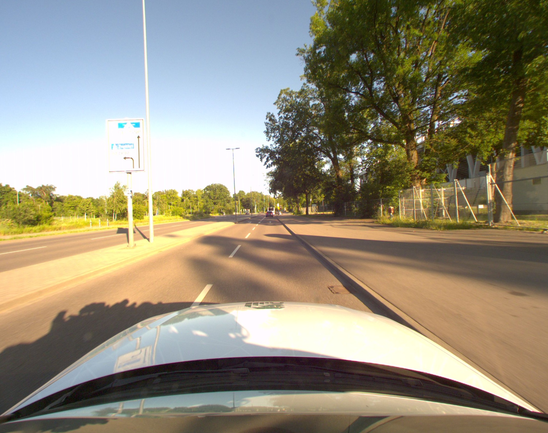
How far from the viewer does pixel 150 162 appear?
10972mm

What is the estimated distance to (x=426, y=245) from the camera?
838cm

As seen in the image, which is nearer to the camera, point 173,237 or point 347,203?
point 173,237

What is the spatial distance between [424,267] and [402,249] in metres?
2.40

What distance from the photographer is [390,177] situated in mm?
35606

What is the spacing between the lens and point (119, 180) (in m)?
33.4

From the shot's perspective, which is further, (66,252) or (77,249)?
(77,249)

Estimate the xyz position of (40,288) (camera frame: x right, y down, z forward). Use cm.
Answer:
(-450, 136, 438)

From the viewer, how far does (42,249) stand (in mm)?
10092

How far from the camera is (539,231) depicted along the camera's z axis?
32.5 feet

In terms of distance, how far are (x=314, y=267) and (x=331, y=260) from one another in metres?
0.66

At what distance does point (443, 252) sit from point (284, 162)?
34.8 m

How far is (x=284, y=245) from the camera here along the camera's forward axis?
35.7 feet

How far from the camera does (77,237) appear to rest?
49.9 feet

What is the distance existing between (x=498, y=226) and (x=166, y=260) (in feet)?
48.2

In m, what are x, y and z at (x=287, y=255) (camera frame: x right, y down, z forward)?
(0.43, 1.33, 8.43)

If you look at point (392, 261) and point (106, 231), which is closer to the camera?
point (392, 261)

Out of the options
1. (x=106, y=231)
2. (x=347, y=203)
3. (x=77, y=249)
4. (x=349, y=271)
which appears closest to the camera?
(x=349, y=271)

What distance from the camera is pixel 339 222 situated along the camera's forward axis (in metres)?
22.4

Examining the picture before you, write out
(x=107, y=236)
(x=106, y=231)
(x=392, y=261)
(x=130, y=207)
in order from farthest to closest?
(x=130, y=207) > (x=106, y=231) > (x=107, y=236) > (x=392, y=261)

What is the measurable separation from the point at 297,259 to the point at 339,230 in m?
8.28

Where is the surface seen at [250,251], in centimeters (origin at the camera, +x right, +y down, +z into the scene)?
(-92, 134, 924)

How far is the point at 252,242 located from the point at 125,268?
20.0 ft
